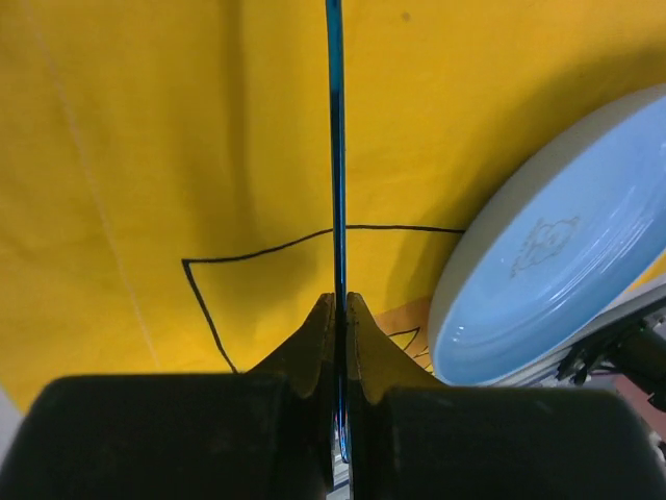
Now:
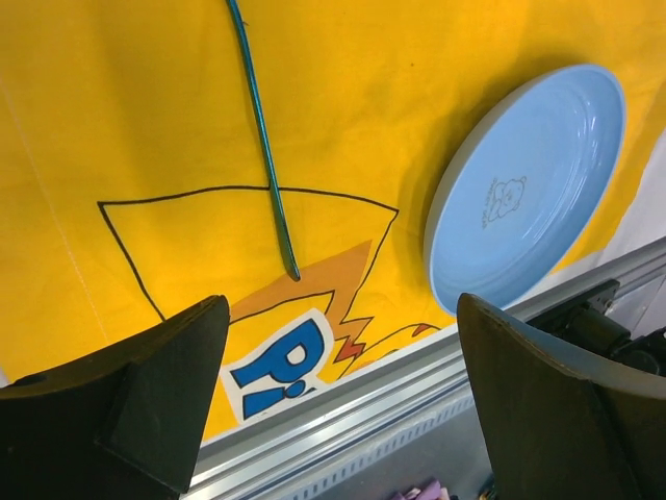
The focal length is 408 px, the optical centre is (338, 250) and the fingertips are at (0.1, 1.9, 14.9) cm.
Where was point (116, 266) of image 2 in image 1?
[193, 327]
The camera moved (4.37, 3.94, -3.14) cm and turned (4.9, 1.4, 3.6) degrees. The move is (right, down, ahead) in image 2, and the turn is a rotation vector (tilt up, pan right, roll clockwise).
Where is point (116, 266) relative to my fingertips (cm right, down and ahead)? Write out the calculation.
In image 1: (193, 327)
Lens distortion: small
With the camera's turn undone = (193, 327) rotated by (-4.9, -1.4, -3.6) degrees = (185, 374)
Disparity in y = 374 - 266 = 108 px
Pixels from centre = 374 - 250 = 124 px
Depth = (focal length * move down - pixels from centre * move ahead) / disparity = (408 * 3.94 - 124 * (-3.14)) / 108 = (1607.52 - (-389.36)) / 108 = 1996.88 / 108 = 18.5 cm
Right of the camera = (x - centre x) * depth / focal length = (116 - 338) * 18.5 / 408 = -10.1 cm
Down from the camera = (y - centre y) * depth / focal length = (266 - 250) * 18.5 / 408 = 0.7 cm
From the fingertips = (right, down, depth) - fingertips = (-10.1, 0.7, 18.5) - (0.1, 1.9, 14.9) = (-10.2, -1.2, 3.6) cm
Between the fingers? no
